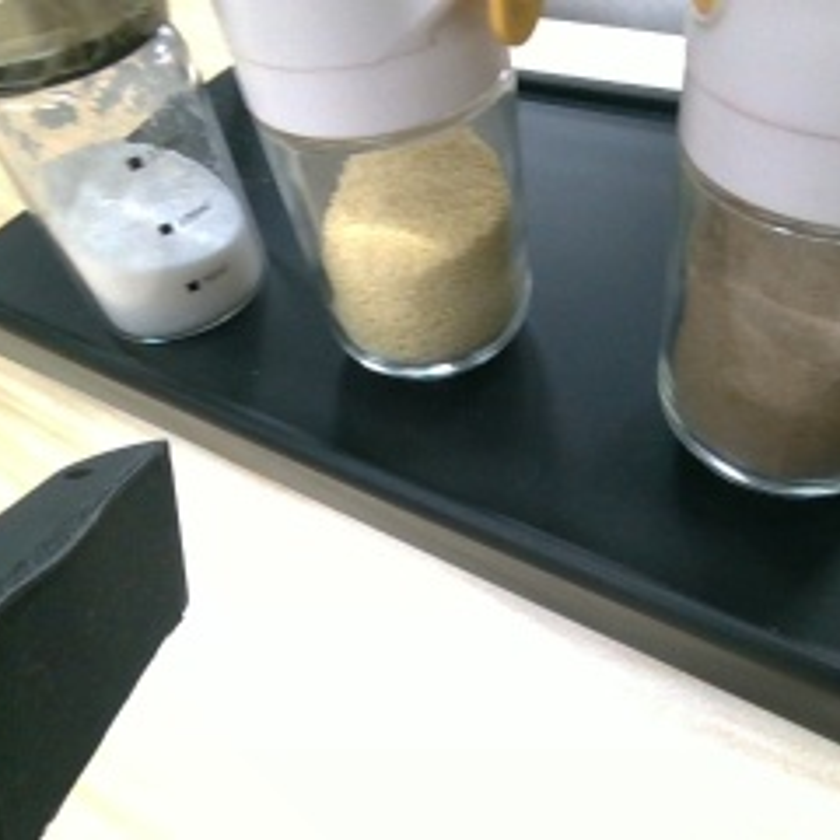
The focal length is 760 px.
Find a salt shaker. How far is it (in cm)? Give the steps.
Pixel: (75, 75)
Edge pixels: (18, 190), (197, 81)
Size in the image = √((197 - 18)² + (190 - 81)²) = 210 px
True size ≈ 5.4 cm
Depth = focal length · true size / size in the image = 760 · 5.4 / 210 = 19.5 cm
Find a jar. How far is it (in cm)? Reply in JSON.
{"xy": [379, 78], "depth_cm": 14.7}
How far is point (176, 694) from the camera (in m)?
0.17
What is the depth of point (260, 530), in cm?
19.4
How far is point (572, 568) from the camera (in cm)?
16.1
